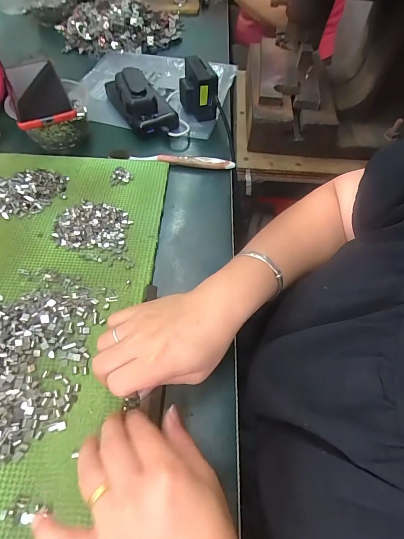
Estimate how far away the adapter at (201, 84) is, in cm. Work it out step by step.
Edge pixels: (198, 57), (198, 121)
Actual span ~ 10.3 cm
Apparent span = 121 - 57 = 64 px
Focal length ~ 320 px
Depth = focal length * actual span / apparent span = 320 * 10.3 / 64 = 51.5 cm
